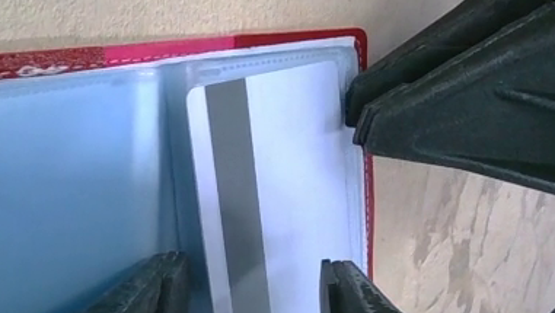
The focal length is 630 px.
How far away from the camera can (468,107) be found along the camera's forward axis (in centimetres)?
16.4

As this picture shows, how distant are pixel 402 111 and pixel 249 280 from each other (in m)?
0.06

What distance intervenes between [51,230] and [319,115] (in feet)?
0.26

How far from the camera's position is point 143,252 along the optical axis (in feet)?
0.45

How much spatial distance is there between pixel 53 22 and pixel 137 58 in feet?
0.07

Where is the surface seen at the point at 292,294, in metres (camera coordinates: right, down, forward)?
(0.004, 0.038, 0.169)

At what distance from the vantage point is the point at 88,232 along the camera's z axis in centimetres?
12.4

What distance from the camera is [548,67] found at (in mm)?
162

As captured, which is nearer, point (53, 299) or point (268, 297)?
point (53, 299)

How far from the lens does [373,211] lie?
233mm

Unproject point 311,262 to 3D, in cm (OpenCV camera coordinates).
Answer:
(0.9, 3.0, 17.4)

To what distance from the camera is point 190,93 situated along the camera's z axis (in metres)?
0.13

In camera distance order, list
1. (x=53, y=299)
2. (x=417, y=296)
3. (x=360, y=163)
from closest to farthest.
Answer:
(x=53, y=299), (x=360, y=163), (x=417, y=296)

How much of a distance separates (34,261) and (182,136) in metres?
0.04

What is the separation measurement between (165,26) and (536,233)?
0.33m

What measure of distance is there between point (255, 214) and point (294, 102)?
3.1 cm

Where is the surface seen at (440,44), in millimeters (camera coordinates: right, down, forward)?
(45, -31, 172)

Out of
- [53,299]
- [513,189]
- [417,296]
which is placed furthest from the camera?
[513,189]

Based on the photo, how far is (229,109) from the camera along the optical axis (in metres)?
0.14

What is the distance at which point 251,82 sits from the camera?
14.9cm

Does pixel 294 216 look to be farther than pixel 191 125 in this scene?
Yes

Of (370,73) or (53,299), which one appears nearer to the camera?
(53,299)

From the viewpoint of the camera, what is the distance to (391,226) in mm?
244
